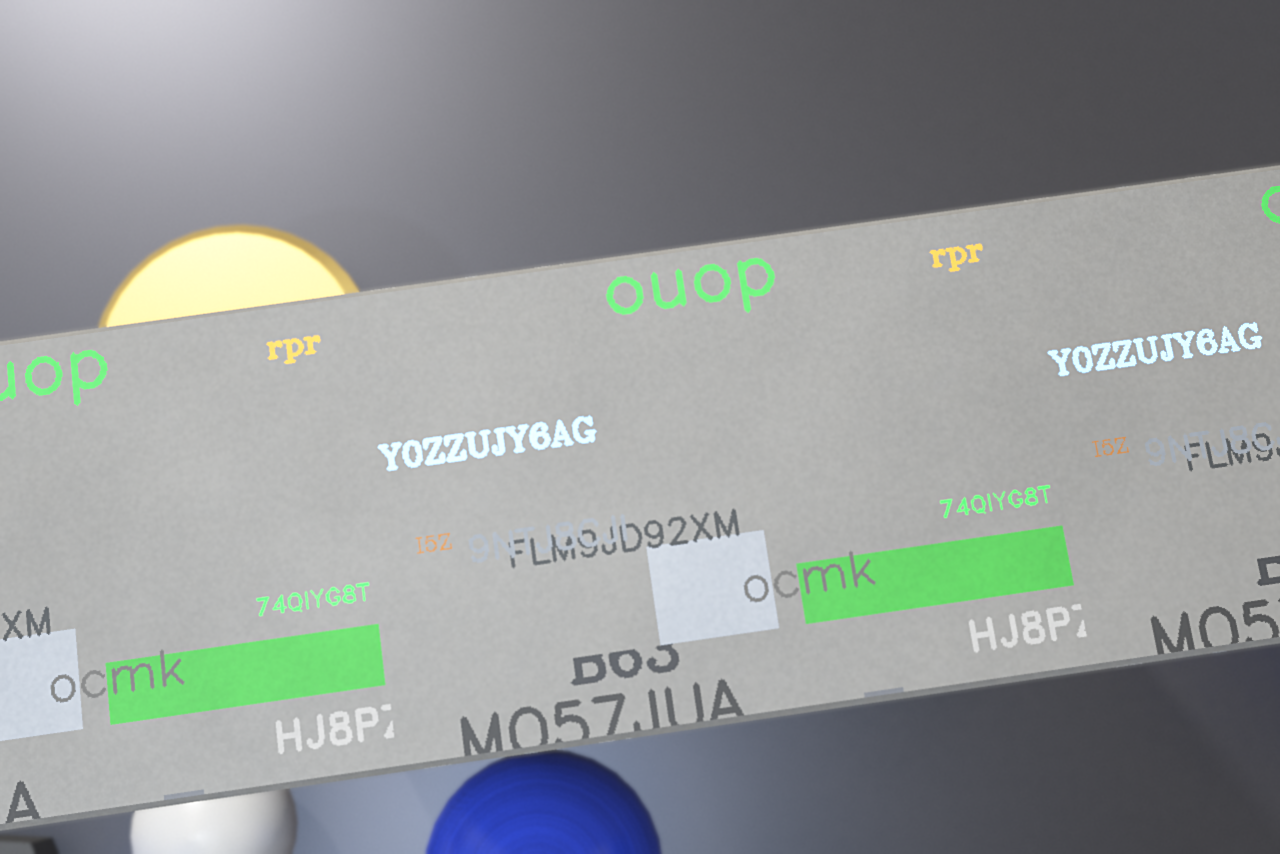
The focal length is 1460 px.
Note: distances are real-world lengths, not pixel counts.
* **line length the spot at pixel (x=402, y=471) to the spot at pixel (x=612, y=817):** 9.3 inches.
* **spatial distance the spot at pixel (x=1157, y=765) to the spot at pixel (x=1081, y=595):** 11.9 inches.
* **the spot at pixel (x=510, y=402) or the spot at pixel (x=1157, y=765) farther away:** The spot at pixel (x=1157, y=765).
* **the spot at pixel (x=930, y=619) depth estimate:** 6.8 inches.
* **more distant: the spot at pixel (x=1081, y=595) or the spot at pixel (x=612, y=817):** The spot at pixel (x=612, y=817).
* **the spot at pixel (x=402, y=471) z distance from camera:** 6.9 inches.
